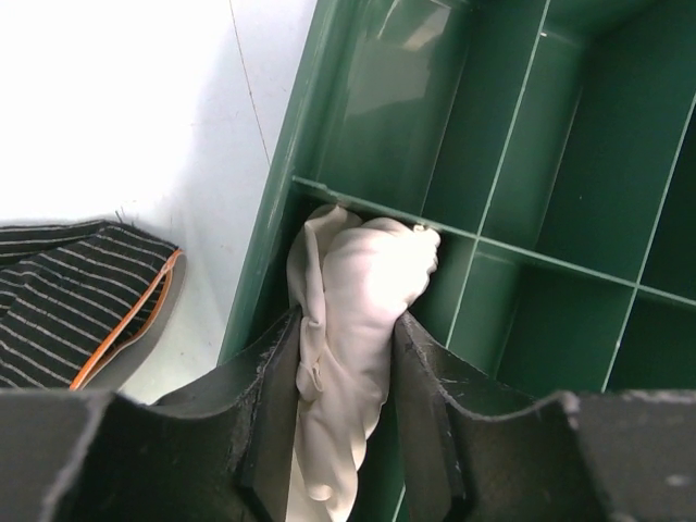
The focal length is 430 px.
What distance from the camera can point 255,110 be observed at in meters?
0.183

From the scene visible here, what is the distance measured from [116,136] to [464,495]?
0.184 meters

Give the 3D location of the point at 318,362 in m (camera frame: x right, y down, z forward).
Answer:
(-0.010, 0.030, 0.130)

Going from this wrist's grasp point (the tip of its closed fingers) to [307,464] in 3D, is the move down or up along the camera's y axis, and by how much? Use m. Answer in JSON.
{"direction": "down", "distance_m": 0.043}

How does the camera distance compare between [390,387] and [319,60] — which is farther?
[390,387]

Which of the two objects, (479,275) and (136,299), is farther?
(479,275)

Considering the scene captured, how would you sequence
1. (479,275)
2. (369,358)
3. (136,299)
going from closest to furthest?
(369,358), (136,299), (479,275)

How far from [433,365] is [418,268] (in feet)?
0.165

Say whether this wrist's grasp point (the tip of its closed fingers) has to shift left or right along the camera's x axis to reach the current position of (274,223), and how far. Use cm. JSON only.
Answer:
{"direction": "left", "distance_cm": 1.8}

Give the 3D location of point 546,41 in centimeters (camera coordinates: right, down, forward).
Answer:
(9.0, -10.3, 19.4)

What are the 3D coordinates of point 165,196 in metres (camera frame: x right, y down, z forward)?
(-0.080, -0.029, 0.181)

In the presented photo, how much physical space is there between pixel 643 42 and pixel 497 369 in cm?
15.2

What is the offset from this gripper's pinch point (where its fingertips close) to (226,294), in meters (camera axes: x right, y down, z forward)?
(-0.054, -0.004, 0.040)

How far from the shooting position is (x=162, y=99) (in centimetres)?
17.7

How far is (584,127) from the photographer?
190 mm

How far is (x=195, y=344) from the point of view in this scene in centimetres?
19.0

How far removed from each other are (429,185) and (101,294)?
0.141 m

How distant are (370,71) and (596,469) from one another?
184mm

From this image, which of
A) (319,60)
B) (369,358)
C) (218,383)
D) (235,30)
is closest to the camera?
(218,383)

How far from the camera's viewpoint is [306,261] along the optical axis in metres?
0.136

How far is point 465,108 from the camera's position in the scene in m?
0.174

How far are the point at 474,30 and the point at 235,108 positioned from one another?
11.0 cm

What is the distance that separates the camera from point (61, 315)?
0.494ft

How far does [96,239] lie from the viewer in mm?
165

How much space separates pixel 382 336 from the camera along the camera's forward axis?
0.424ft

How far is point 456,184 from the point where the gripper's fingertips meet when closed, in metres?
0.066

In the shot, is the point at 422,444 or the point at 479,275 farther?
the point at 479,275
